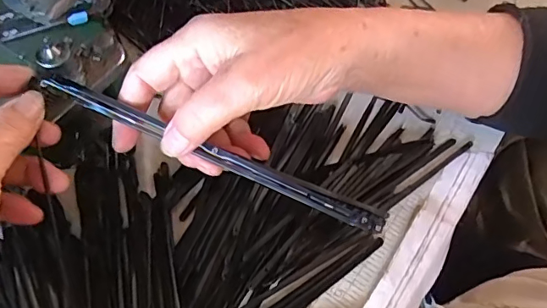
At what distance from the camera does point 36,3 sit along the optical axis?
23.9cm

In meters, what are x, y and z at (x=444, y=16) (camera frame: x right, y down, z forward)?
(0.092, -0.074, 0.267)

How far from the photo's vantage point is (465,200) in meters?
0.297

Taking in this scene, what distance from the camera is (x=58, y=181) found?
24.1cm

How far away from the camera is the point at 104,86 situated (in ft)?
0.952

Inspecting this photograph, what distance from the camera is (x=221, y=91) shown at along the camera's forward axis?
0.762 ft

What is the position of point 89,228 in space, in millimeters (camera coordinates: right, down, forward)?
(-100, 40, 271)

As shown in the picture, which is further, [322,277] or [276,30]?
[322,277]

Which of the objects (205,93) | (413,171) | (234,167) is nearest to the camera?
(205,93)

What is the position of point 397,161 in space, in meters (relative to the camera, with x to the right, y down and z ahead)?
(0.076, 0.004, 0.306)

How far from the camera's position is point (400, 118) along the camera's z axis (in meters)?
0.326

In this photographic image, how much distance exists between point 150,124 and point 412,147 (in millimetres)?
160

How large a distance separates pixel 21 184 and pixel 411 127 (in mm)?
231

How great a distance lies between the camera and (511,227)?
61.3 cm

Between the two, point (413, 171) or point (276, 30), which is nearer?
point (276, 30)

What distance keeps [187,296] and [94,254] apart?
55 millimetres

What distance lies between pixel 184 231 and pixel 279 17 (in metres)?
0.128

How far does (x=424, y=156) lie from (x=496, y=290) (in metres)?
0.142

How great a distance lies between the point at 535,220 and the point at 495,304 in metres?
0.270

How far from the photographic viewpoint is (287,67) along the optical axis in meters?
0.232

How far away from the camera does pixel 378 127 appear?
0.327 metres

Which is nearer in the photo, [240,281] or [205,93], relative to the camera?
[205,93]

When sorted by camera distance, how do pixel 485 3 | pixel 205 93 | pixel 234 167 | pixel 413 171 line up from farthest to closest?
pixel 485 3 > pixel 413 171 > pixel 234 167 > pixel 205 93
